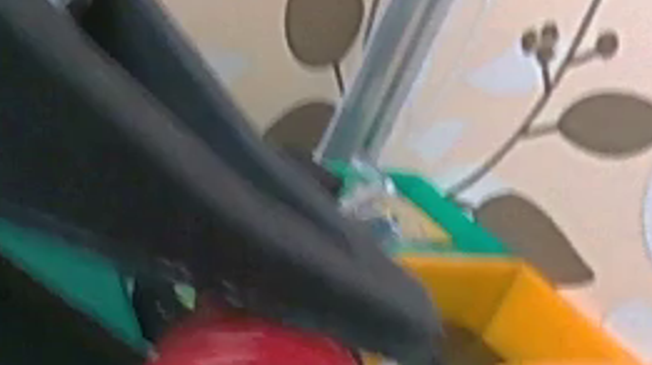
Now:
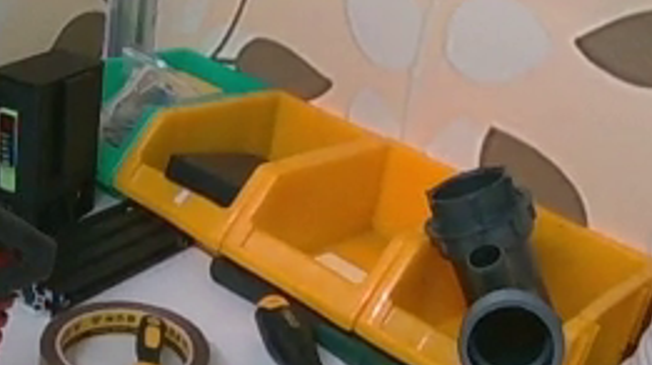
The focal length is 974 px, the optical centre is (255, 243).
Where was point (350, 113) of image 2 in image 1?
[608, 321]
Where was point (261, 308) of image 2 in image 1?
out of view
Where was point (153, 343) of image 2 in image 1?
out of view
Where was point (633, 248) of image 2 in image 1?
out of view
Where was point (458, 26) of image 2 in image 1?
out of view
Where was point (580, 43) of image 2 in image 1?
out of view
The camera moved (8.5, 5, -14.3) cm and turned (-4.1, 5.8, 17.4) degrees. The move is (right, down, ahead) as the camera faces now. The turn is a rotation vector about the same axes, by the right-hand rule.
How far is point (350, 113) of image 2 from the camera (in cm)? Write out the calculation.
In image 1: (608, 321)
Lens distortion: small
With the camera's turn undone = (608, 321) rotated by (4.1, -5.8, -17.4) degrees = (498, 160)
Parallax in x = 498 − 350 = 148 px
Pixels from centre = 498 − 255 = 243 px
Depth = (focal length × move right − pixels from centre × move ahead) ÷ parallax = (974 × 8.5 − 243 × (-14.3)) ÷ 148 = (8279 − (-3474.9)) ÷ 148 = 11753.9 ÷ 148 = 79.4 cm
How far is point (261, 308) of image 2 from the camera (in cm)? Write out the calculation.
In image 1: out of view, so can't triangulate
Estimated depth ≈ 61.8 cm
